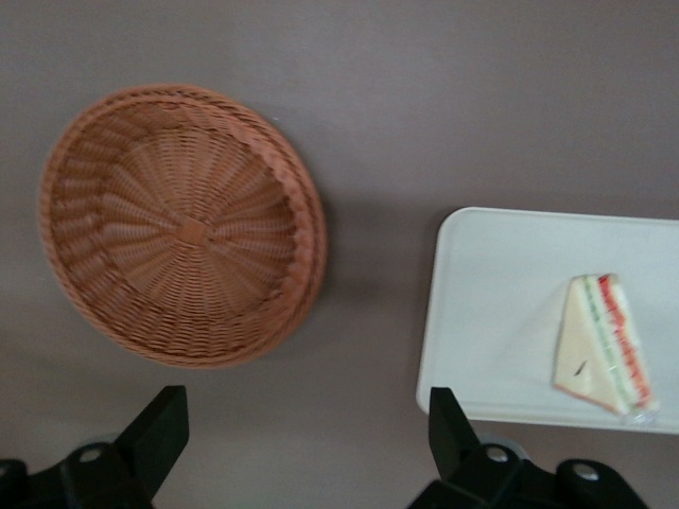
<question>Figure out whether the surface at (x=21, y=216) or the surface at (x=39, y=411) is nearer the camera. Reply in plain English.</question>
<answer>Looks like the surface at (x=21, y=216).</answer>
<question>Say the depth of the surface at (x=179, y=392). (Unit: cm) Reply in plain English.</question>
<answer>14.5 centimeters from the camera.</answer>
<question>What distance separates the surface at (x=137, y=93) from the camera (cm)? Reply in plain English.</question>
<answer>I'd say 37.3 centimeters.</answer>
<question>The surface at (x=488, y=268) is how far from the camera (cm)? Reply in plain English.</question>
<answer>Depth: 46.6 centimeters.</answer>
<question>what is distance of the surface at (x=186, y=226) to the camera
(Unit: cm) Reply in plain English.</question>
<answer>It's about 44.8 centimeters away.</answer>
